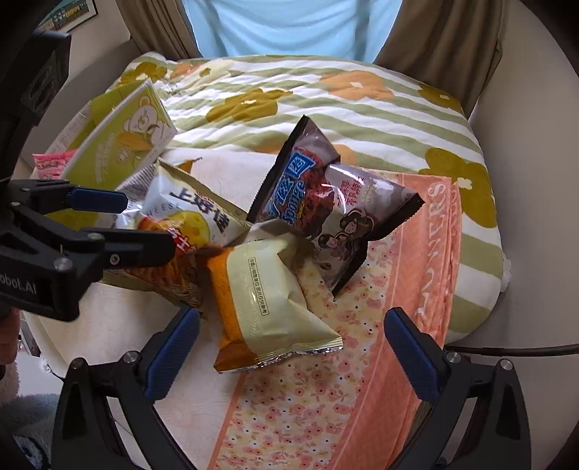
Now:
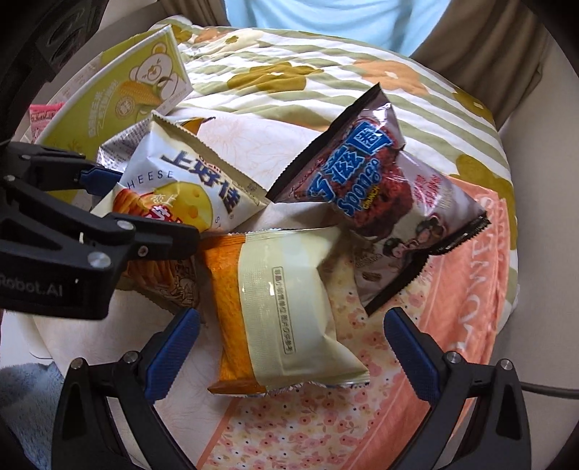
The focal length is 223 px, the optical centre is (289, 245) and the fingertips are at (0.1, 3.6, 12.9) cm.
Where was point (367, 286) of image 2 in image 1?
[326, 274]
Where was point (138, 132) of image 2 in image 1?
[144, 177]
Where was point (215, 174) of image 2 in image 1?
[209, 204]
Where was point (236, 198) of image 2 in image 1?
[226, 221]
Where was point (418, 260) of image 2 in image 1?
[363, 248]
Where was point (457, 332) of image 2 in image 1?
[418, 301]
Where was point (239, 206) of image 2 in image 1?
[229, 227]
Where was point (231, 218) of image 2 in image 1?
[224, 236]
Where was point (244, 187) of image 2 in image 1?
[232, 213]
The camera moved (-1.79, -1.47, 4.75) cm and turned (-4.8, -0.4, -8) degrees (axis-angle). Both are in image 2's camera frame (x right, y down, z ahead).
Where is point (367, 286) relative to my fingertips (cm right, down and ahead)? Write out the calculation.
Same point in image 1: (326, 274)
Lens distortion: too large to triangulate
Depth by eye ≈ 13.6 cm
Right of the camera ≈ 5.1 cm
Down from the camera ≈ 2.6 cm
From the fingertips = (right, down, depth) - fingertips = (5.1, 2.6, 13.6) - (0.1, 3.6, 12.9) = (5.0, -1.0, 0.7) cm
Between the fingers? maybe
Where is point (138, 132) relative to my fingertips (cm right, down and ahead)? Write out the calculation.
Same point in image 1: (144, 177)
Lens distortion: too large to triangulate
Depth by eye ≈ 12.0 cm
Right of the camera ≈ -11.2 cm
Down from the camera ≈ -8.4 cm
From the fingertips = (right, down, depth) - fingertips = (-11.2, -8.4, 12.0) - (0.1, 3.6, 12.9) = (-11.3, -12.0, -0.9) cm
Between the fingers? no
